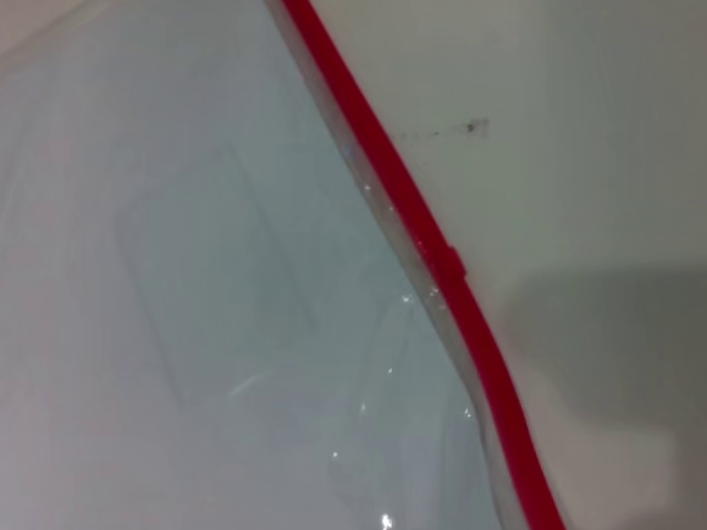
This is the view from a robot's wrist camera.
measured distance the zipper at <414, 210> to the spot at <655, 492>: 4.9 inches
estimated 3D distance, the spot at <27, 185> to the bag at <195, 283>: 4.3 inches
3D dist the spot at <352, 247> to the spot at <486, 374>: 2.8 inches
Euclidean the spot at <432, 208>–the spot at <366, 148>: 1.5 inches
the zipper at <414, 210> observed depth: 11.0 inches
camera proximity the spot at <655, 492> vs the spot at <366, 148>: The spot at <655, 492>
